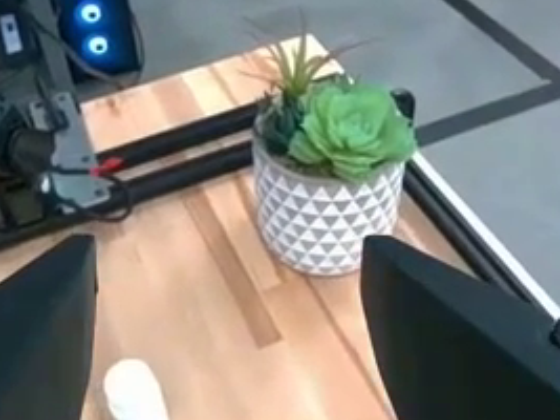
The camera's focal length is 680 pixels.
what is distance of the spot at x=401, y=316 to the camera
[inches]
Approximately 3.8in
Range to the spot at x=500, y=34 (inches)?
Approximately 93.1in
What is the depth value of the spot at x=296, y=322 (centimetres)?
Approximately 61.9cm
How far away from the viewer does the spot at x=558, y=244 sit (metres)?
Approximately 1.779m
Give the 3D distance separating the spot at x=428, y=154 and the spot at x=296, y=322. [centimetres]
Approximately 145.7cm
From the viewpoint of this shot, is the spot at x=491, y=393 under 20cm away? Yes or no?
Yes
